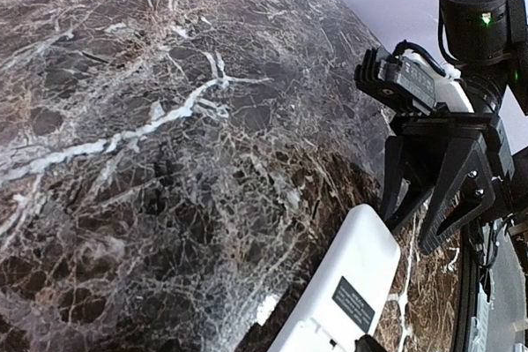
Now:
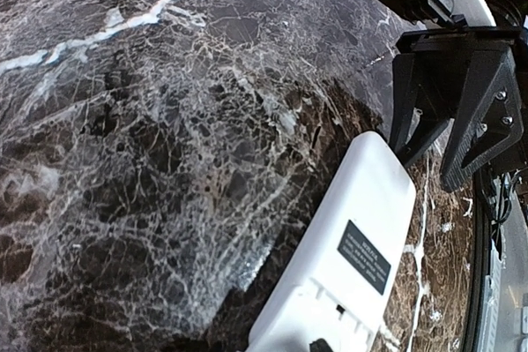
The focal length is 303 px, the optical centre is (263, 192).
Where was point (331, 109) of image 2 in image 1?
[329, 183]
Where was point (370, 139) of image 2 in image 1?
[363, 212]
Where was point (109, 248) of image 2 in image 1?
[163, 299]
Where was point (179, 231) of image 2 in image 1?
[213, 287]
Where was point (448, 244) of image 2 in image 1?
[432, 291]
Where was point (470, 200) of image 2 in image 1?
[456, 249]
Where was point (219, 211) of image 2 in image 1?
[241, 272]
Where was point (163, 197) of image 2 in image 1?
[201, 262]
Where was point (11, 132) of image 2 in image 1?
[84, 209]
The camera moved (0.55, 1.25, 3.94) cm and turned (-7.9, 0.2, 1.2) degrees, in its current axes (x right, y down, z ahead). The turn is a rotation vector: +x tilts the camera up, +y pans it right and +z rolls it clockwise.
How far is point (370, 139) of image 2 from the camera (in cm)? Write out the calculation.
Match in image 1: (363, 212)
Lens distortion: too large to triangulate
Estimated depth ≈ 15.4 cm
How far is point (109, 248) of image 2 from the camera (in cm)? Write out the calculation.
Match in image 1: (163, 299)
Lens distortion: too large to triangulate
Estimated depth ≈ 8.5 cm
